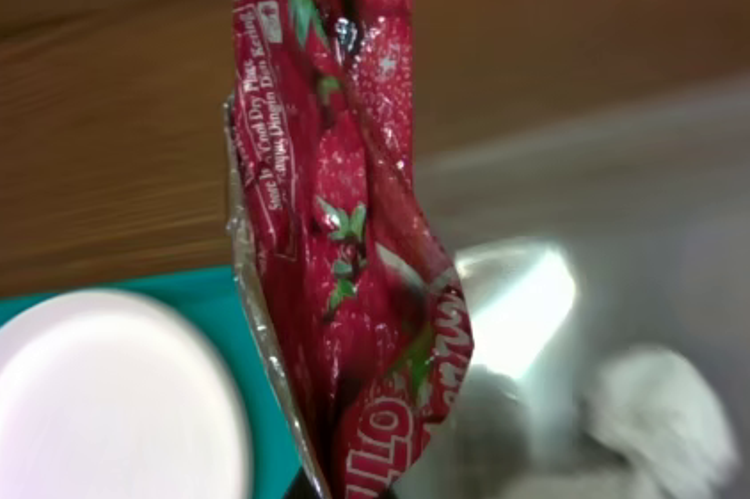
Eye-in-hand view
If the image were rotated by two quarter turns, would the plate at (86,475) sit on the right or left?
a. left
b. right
b. right
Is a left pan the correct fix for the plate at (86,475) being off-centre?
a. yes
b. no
a. yes
